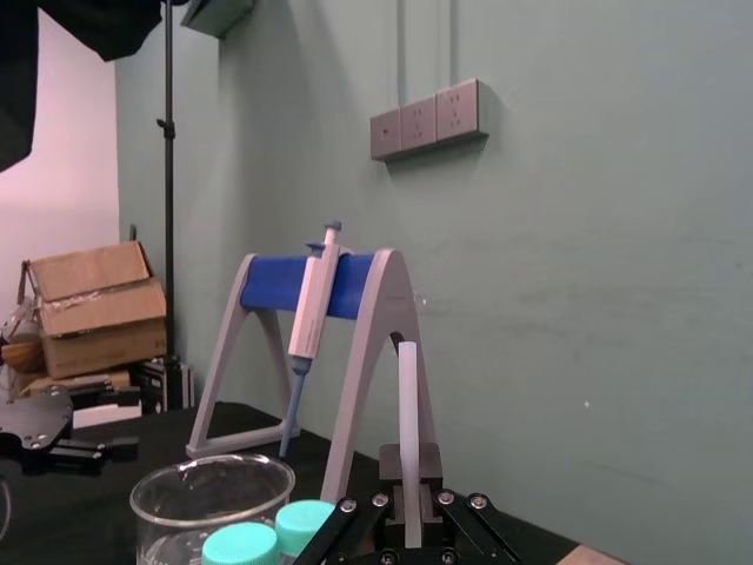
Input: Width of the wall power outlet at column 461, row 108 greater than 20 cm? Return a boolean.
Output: false
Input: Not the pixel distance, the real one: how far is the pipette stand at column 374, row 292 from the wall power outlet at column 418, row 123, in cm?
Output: 52.5 cm
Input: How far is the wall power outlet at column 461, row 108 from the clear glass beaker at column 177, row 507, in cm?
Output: 70.9 cm
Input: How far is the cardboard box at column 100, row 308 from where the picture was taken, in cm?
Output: 170.0 cm
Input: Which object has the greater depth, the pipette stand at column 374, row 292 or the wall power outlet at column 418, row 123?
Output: the wall power outlet
